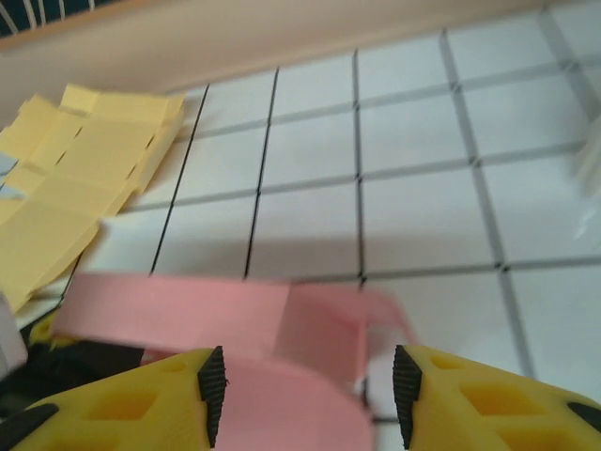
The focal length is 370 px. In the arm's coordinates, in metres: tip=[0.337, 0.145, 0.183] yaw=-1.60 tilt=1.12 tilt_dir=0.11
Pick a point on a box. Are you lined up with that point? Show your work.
Box: at (281, 385)
Spot straight below the gripper: (383, 444)
Offset right in the image ≈ -0.066 m
Offset up in the image ≈ 0.039 m
Image right, in the arm's axes = (cos(yaw), sin(yaw)) = (cos(-1.60), sin(-1.60)) = (-0.029, -1.000)
Image up, in the arm's axes = (-sin(yaw), cos(yaw)) = (1.000, -0.029)
Move = offset right × image right + offset up × image up = -0.066 × (-0.029, -1.000) + 0.039 × (1.000, -0.029) = (0.041, 0.065) m
Goal = tip + move = (0.337, 0.145) + (0.041, 0.065) = (0.378, 0.210) m
Length of the move = √(0.041² + 0.065²) = 0.077 m
Lined up (within 0.02 m)? 0.077 ≥ 0.02, so no
